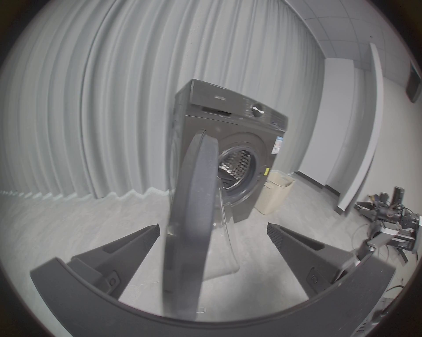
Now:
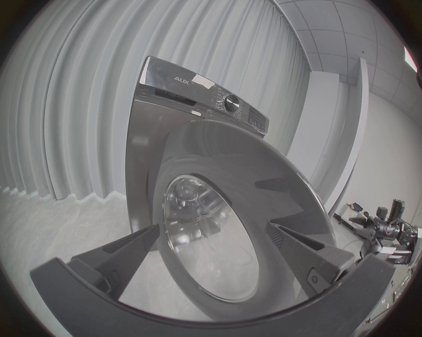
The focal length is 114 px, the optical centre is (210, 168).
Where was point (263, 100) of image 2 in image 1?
[281, 95]
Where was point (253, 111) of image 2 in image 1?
[274, 113]
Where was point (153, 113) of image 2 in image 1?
[201, 124]
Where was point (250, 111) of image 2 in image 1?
[272, 114]
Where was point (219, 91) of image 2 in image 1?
[247, 102]
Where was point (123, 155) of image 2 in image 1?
[160, 155]
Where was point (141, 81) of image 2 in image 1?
[191, 102]
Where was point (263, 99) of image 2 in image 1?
[281, 94]
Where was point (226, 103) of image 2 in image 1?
[253, 110]
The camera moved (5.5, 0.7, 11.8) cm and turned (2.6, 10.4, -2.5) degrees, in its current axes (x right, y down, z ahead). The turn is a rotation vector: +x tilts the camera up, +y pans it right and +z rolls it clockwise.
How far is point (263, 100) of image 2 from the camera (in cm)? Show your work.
Same point in image 1: (281, 95)
Lens distortion: too large to triangulate
Depth by eye ~ 117.6 cm
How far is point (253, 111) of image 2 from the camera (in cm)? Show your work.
Same point in image 1: (274, 113)
Lens distortion: too large to triangulate
Depth by eye ~ 44.9 cm
